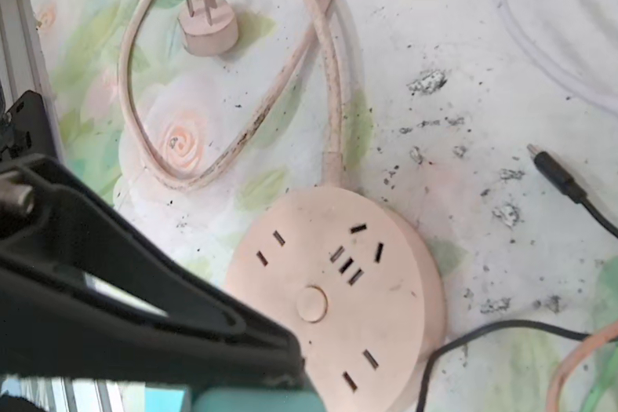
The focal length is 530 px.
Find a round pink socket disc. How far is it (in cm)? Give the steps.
Position in the image: (333, 306)
Edge pixels: (275, 201), (419, 383)
Apparent size = sqrt((419 - 275)^2 + (383 - 201)^2) = 232 px
Actual size: about 9.6 cm
Distance from the camera = focal length * actual size / apparent size = 530 * 9.6 / 232 = 21.9 cm
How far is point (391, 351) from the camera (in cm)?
21.0
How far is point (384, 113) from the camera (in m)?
0.267
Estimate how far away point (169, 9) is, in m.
0.377
